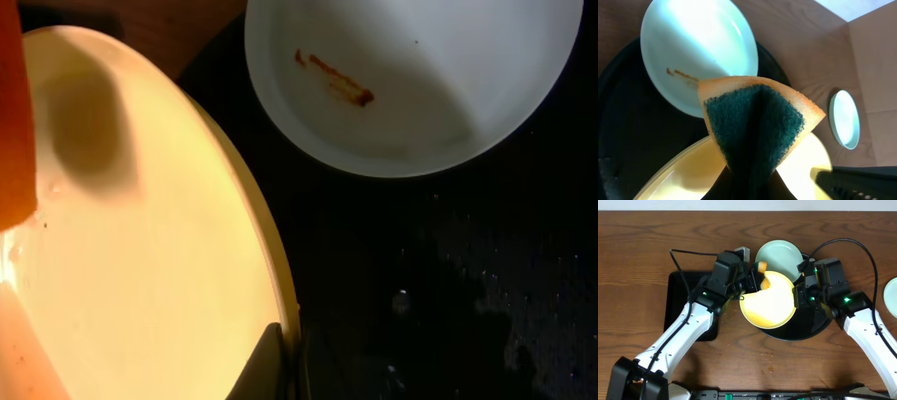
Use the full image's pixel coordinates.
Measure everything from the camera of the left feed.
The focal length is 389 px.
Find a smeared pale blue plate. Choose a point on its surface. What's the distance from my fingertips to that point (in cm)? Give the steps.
Where the fingertips would meet: pixel (286, 357), depth: about 9.5 cm
Smeared pale blue plate: pixel (410, 83), depth: about 23.4 cm
Forward = object depth - fingertip depth = 23.4 - 9.5 = 13.9 cm
Right of the fingertips: about 7.5 cm
Down from the fingertips: about -11.4 cm
Total distance = sqrt(forward^2 + right^2 + down^2) = sqrt(13.9^2 + 7.5^2 + (-11.4)^2) = 19.5 cm
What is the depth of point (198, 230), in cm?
12.1
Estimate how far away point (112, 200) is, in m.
0.14
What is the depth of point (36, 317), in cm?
16.9
